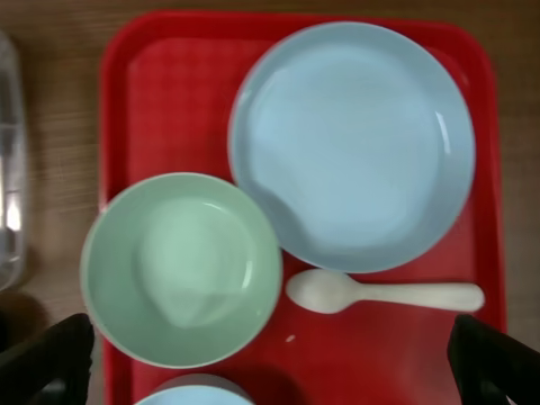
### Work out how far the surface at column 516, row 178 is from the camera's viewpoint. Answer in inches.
Around 12.0in.

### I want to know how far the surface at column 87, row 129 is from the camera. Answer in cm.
About 26.9cm.

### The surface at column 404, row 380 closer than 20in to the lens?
yep

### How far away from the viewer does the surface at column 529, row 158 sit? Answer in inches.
I'd estimate 12.1in.

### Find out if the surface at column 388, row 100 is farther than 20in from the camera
nope

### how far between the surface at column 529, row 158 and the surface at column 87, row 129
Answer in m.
Just about 0.360m.

